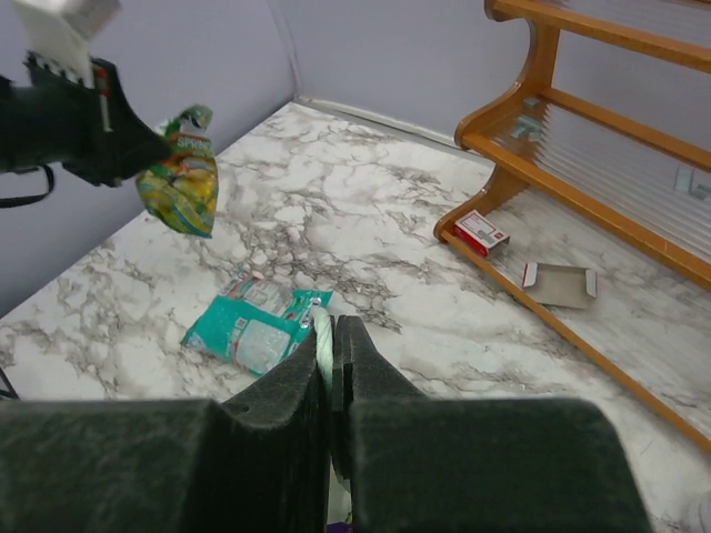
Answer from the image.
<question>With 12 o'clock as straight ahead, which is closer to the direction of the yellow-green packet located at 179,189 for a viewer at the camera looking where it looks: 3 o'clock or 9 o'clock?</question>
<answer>9 o'clock</answer>
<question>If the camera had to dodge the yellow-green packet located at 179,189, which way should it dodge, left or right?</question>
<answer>right</answer>
